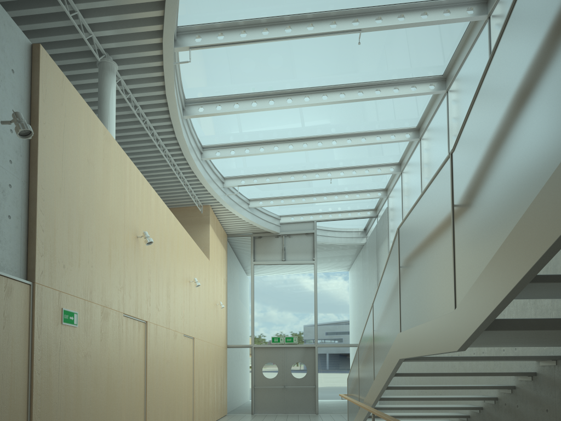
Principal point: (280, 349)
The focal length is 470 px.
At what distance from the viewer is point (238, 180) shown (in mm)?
11342

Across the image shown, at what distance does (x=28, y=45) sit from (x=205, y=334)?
7.46 metres

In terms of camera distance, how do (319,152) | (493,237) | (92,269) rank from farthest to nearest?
(319,152) → (92,269) → (493,237)

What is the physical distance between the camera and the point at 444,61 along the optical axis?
735 centimetres

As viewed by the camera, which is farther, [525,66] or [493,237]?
[493,237]

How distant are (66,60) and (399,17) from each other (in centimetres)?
441

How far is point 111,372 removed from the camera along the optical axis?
5.46m

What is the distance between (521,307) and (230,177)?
814 cm

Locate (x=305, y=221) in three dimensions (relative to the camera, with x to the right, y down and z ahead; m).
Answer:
(0.79, -4.05, 14.66)

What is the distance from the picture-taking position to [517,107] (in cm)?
204

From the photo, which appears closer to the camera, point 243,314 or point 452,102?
point 452,102

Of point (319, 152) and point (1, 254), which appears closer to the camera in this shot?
point (1, 254)

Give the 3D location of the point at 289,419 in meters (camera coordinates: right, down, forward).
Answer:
(0.25, 1.93, 12.97)

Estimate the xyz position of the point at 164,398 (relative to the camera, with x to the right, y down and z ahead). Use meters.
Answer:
(-1.90, 0.80, 7.64)

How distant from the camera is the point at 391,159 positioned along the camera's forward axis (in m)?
11.0

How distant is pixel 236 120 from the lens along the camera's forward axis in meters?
8.67

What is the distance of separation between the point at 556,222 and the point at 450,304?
1252 millimetres

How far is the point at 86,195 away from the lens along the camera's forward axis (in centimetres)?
484

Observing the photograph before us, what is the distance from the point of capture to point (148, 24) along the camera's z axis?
5.41 m

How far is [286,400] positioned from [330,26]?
1010cm

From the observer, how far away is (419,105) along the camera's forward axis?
862 cm

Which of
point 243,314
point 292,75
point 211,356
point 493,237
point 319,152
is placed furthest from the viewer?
point 243,314

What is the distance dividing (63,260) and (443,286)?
338cm
